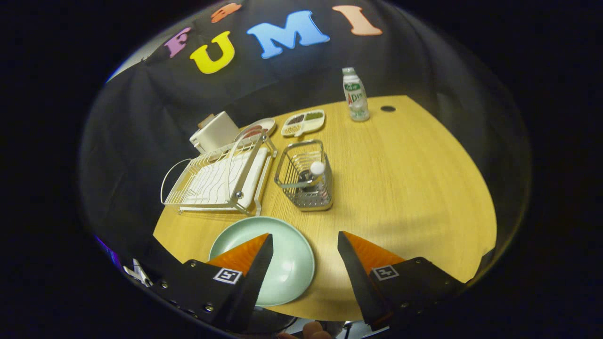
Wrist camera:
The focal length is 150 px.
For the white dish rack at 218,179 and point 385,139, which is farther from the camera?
the white dish rack at 218,179
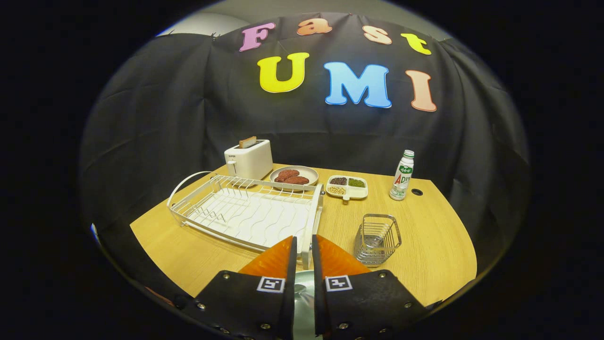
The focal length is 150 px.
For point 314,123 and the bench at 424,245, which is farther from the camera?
point 314,123
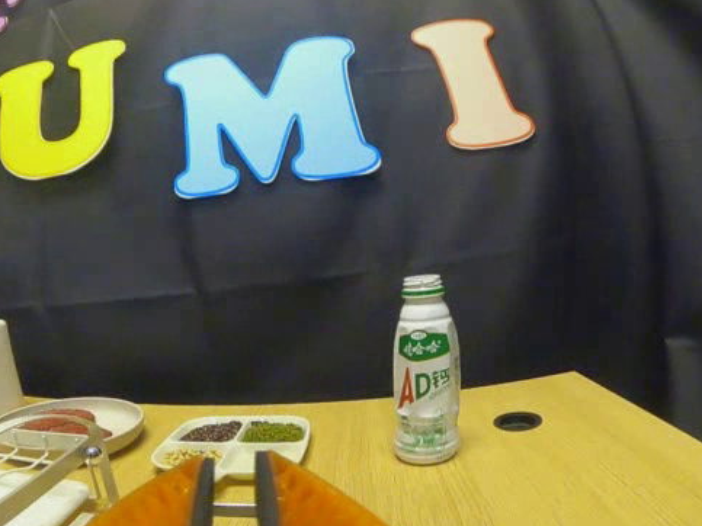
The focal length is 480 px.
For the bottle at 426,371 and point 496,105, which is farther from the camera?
point 496,105
